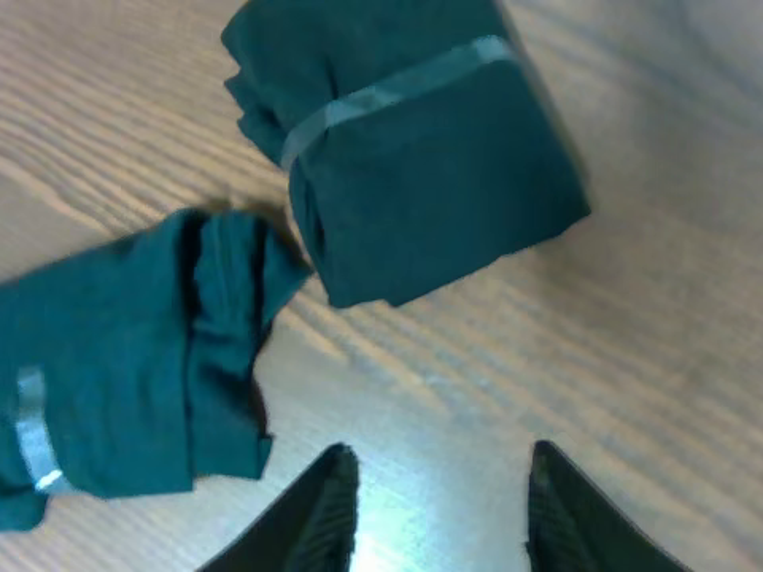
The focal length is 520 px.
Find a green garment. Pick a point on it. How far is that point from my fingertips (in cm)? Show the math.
Where the fingertips would meet: pixel (424, 469), depth ≈ 9.5 cm
Green garment: pixel (134, 324), depth ≈ 24.2 cm
Forward = object depth - fingertip depth = 24.2 - 9.5 = 14.7 cm
Right of the fingertips ≈ -13.9 cm
Down from the fingertips ≈ -1.6 cm
Distance = √(forward² + right² + down²) = √(14.7² + (-13.9)² + (-1.6)²) = 20.3 cm
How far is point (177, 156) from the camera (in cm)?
29.5
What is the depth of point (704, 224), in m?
0.256
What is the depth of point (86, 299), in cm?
25.1
